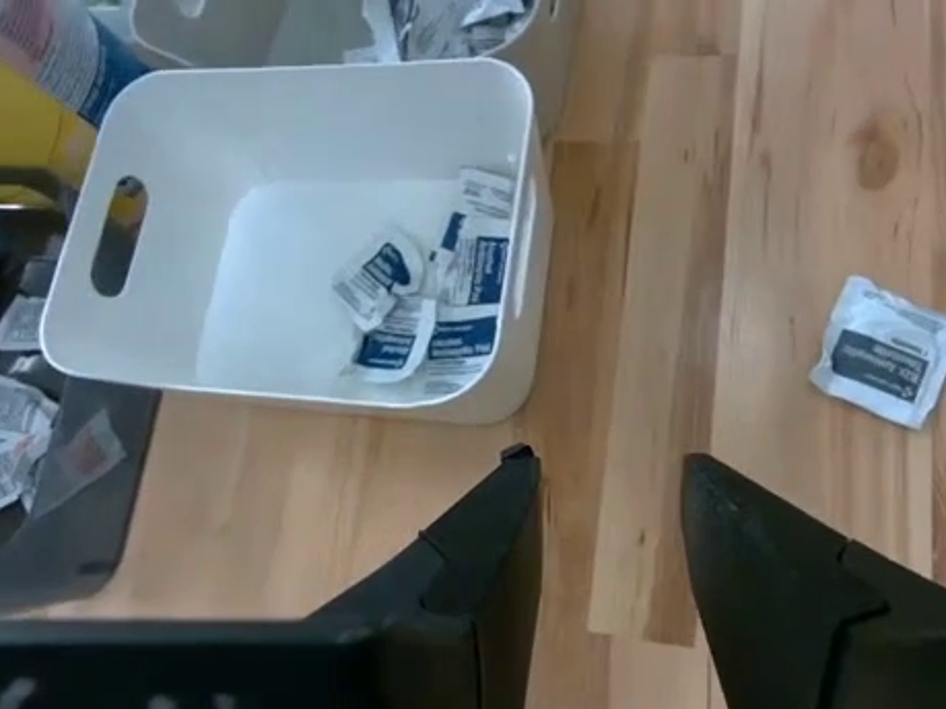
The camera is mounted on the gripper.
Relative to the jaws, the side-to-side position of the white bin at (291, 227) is 0.153 metres left.
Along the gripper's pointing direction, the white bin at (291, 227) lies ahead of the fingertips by 0.258 metres.
